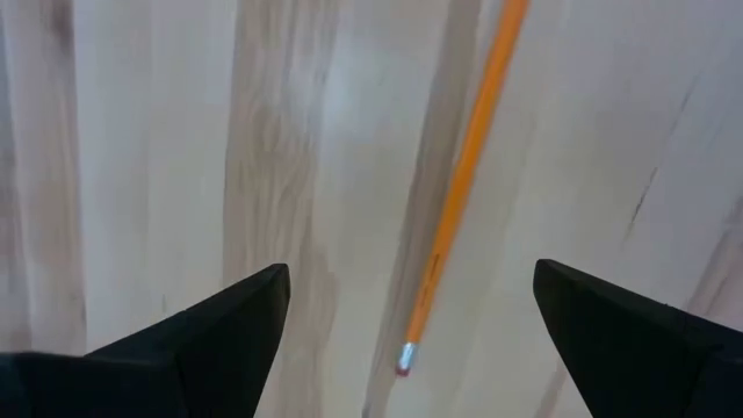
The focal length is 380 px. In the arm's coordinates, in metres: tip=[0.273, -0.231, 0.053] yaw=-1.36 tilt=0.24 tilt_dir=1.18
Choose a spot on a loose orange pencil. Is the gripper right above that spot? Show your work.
Loose orange pencil: pixel (459, 187)
Where the gripper would land: (425, 227)
Error right in the picture: about 0.013 m
Error up in the picture: about 0.019 m
Picture right, in the arm's axes = (cos(yaw), sin(yaw)) = (cos(-1.36), sin(-1.36)) = (0.209, -0.978)
Picture up, in the arm's axes = (-sin(yaw), cos(yaw)) = (0.978, 0.209)
Move = error right * picture right + error up * picture up = 0.013 * (0.209, -0.978) + 0.019 * (0.978, 0.209) = (0.021, -0.009) m
Goal = tip + move = (0.273, -0.231) + (0.021, -0.009) = (0.294, -0.240) m
Distance to move = sqrt(0.021^2 + (-0.009)^2) = 0.023 m
Lined up (within 0.02 m)? 0.023 >= 0.02, so no
